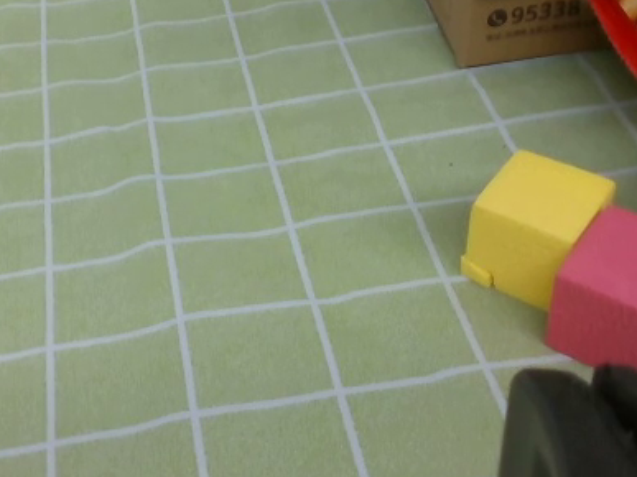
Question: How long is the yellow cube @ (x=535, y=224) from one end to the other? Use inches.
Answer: 2.0 inches

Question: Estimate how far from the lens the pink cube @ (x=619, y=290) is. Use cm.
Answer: 30.9 centimeters

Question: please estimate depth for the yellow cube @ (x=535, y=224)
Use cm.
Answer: 33.4 centimeters

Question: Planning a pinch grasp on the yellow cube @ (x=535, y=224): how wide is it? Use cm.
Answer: 3.5 centimeters

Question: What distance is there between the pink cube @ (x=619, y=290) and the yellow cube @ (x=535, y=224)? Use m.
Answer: 0.036 meters

